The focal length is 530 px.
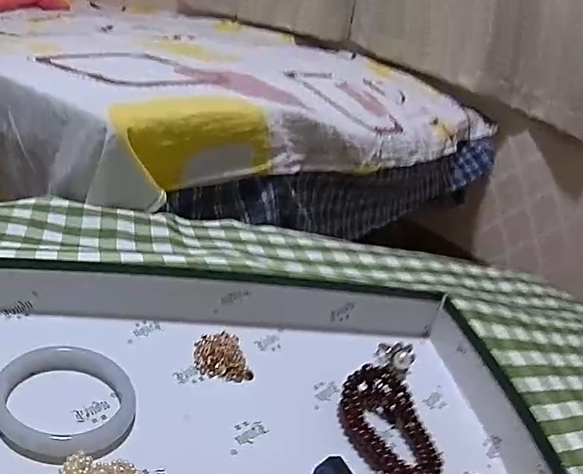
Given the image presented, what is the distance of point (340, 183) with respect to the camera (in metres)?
0.835

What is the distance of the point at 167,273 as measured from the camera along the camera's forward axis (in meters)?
0.295

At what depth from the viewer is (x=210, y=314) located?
12.19 inches

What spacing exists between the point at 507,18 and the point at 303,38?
73.3 centimetres

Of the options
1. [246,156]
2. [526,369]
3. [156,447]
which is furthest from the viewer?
[246,156]

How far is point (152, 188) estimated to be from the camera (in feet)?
1.555

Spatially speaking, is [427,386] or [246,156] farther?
[246,156]

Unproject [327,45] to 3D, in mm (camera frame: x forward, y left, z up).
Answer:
(1779, -156, 671)

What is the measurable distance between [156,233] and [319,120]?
390 millimetres

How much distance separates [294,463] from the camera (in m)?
0.233

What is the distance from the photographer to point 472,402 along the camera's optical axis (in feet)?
1.014

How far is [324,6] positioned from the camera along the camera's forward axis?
171.4 centimetres

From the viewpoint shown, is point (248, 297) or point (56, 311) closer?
point (56, 311)

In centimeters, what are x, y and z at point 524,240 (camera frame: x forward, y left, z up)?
(165.4, -78.9, 1.9)

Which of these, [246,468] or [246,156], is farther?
[246,156]

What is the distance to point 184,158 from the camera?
1.706ft

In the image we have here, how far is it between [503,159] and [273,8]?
3.093 ft

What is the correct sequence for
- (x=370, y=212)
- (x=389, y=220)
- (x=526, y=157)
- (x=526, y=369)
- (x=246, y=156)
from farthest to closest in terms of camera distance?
(x=526, y=157), (x=389, y=220), (x=370, y=212), (x=246, y=156), (x=526, y=369)

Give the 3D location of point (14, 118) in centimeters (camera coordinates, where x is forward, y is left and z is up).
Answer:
(50.6, 28.8, 13.9)

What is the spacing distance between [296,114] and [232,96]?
94 mm

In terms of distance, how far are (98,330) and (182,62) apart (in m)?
0.647

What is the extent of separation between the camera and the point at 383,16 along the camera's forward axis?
65.59 inches

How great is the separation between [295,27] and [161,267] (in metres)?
1.686
